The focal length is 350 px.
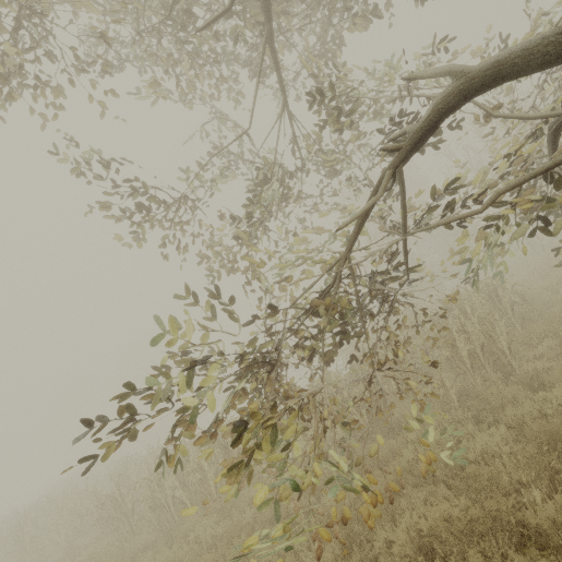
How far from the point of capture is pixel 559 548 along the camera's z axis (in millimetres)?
3244

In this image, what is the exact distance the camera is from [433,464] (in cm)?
550

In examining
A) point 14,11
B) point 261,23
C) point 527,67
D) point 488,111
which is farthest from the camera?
point 261,23

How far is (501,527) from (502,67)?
450cm

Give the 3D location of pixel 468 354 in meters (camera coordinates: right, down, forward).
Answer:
(3.93, 1.52, 7.03)

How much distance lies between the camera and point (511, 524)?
143 inches

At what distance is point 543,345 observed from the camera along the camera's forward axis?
6938 millimetres

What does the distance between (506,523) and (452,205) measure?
335 cm

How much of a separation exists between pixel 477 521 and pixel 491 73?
4.41m

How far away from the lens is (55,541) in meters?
14.3

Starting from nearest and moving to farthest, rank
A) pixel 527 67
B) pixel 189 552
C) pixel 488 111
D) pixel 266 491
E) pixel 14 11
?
pixel 527 67
pixel 266 491
pixel 488 111
pixel 14 11
pixel 189 552

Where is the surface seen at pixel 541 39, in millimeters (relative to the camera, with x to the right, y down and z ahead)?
(1665, -1539, 2061)

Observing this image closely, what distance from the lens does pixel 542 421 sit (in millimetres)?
4553

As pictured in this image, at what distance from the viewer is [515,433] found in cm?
496

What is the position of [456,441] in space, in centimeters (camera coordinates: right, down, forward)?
(299, 272, 578)

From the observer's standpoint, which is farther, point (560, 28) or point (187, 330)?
point (187, 330)

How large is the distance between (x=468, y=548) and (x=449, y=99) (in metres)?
4.33

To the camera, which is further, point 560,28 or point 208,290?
point 208,290

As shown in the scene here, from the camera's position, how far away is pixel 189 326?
3.32 meters

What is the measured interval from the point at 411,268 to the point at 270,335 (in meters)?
2.13

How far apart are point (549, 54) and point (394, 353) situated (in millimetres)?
3752

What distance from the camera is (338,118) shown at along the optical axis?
16.3 feet

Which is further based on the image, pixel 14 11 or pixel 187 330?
pixel 14 11
